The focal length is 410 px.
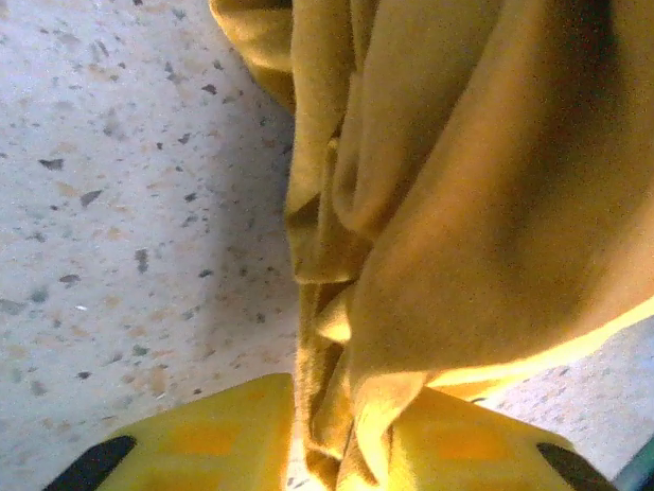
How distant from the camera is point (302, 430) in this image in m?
0.091

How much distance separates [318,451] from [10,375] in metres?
0.061

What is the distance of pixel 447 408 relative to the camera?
0.073 m

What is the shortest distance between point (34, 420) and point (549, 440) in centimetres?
8.5

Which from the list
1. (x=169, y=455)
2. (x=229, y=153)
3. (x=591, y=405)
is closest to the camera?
(x=169, y=455)

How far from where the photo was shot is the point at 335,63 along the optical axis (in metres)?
0.075

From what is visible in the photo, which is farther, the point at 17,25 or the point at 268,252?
the point at 268,252

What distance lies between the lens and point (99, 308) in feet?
0.243

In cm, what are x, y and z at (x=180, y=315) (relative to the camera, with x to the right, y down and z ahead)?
(-2.9, 1.4, 8.3)

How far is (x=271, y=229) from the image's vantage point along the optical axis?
0.092m

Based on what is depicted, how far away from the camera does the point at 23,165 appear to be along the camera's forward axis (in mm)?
65

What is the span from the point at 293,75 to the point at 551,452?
8.1cm

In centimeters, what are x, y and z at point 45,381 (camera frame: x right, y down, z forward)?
(-4.9, 2.3, 7.1)

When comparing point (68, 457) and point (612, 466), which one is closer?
point (68, 457)

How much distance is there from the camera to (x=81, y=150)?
6.9 cm

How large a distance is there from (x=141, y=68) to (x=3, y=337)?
5.1 cm

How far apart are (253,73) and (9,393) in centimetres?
7.2

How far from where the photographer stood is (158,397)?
82 mm

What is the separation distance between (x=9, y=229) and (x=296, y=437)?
0.075 meters

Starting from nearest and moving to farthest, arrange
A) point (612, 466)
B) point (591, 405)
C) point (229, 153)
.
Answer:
point (229, 153) < point (591, 405) < point (612, 466)

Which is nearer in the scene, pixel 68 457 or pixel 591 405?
pixel 68 457

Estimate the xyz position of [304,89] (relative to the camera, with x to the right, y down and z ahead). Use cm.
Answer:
(-0.4, -2.9, 7.7)

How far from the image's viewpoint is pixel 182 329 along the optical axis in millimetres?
83
